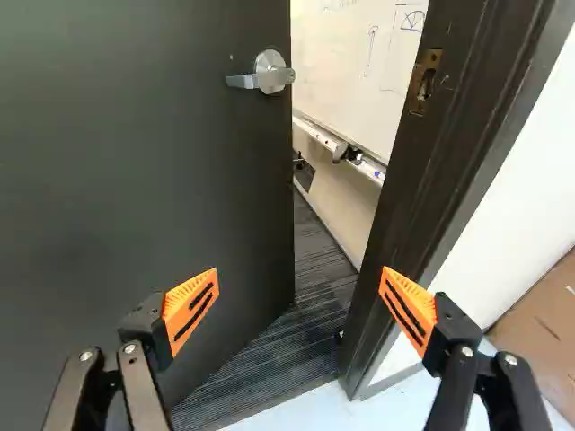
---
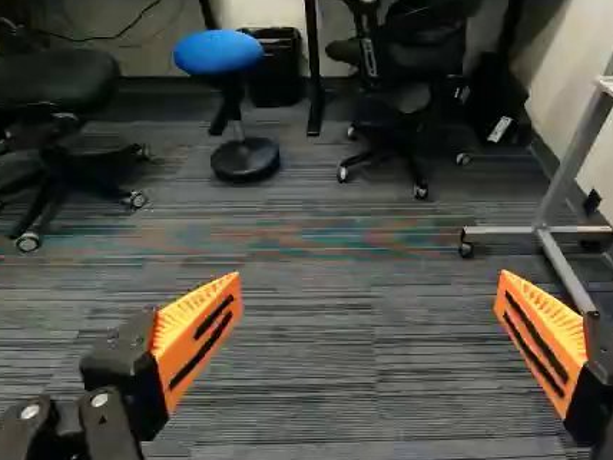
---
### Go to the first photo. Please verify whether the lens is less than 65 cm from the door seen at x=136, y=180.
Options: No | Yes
Yes

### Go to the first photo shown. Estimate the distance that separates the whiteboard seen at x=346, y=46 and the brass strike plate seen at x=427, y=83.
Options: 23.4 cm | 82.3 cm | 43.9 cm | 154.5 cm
82.3 cm

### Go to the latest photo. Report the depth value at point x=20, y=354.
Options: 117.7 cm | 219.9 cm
117.7 cm

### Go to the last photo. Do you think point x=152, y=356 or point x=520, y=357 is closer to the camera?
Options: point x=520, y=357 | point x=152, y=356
point x=152, y=356

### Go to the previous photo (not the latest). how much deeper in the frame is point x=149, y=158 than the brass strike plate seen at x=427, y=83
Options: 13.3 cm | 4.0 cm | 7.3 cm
13.3 cm

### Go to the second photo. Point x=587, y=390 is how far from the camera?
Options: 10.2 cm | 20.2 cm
10.2 cm

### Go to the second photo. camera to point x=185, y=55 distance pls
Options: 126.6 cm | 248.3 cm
126.6 cm

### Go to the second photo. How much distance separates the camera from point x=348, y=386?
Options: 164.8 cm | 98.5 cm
98.5 cm

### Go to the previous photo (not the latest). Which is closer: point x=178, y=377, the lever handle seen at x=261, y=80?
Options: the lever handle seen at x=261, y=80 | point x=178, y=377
the lever handle seen at x=261, y=80

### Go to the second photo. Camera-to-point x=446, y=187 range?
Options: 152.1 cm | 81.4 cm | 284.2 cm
152.1 cm

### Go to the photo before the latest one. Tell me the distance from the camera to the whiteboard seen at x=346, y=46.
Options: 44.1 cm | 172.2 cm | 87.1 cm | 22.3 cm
87.1 cm

